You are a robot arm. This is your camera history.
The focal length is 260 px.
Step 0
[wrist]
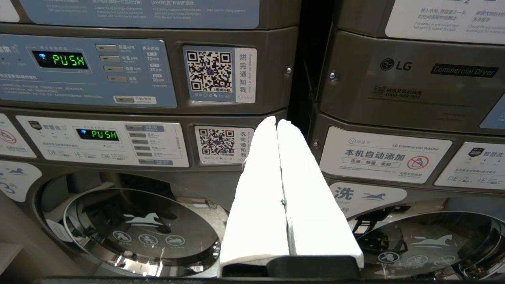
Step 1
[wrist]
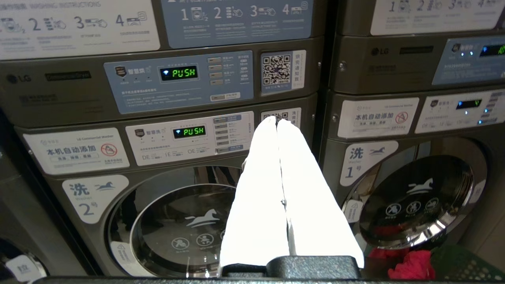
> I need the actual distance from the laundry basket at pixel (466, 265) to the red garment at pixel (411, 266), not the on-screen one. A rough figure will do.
26 cm
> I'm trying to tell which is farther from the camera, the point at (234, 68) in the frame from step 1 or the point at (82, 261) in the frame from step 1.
The point at (82, 261) in the frame from step 1
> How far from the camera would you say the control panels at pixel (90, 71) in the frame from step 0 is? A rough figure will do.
36 cm
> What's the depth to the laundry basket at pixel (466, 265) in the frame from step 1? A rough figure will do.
100 cm
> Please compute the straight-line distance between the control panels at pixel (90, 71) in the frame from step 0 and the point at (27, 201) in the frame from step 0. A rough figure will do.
51 cm
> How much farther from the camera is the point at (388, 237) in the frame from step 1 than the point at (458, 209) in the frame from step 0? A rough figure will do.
43 cm
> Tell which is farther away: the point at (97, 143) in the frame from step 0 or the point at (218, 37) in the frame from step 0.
The point at (97, 143) in the frame from step 0
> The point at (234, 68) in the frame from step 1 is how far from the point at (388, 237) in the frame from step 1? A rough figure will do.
86 cm
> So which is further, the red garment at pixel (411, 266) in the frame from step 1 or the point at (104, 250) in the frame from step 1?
The red garment at pixel (411, 266) in the frame from step 1
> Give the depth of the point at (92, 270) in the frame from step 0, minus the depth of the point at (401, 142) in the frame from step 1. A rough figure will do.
13 cm
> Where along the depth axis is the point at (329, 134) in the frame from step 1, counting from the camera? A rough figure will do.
69 cm
